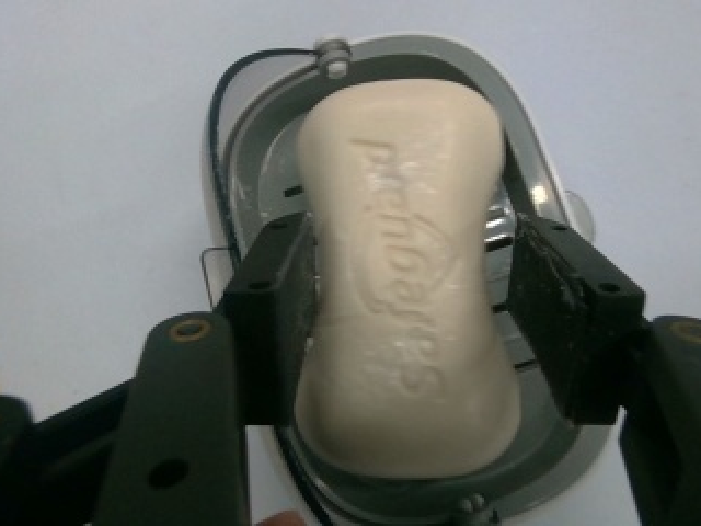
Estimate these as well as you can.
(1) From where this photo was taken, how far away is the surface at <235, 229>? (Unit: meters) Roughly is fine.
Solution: 0.12 meters
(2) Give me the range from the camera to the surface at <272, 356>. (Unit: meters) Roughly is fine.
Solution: 0.08 meters
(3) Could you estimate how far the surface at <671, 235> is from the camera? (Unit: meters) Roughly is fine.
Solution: 0.16 meters
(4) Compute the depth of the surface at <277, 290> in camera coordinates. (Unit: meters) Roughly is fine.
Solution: 0.08 meters
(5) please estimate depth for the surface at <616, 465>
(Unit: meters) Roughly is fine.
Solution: 0.15 meters
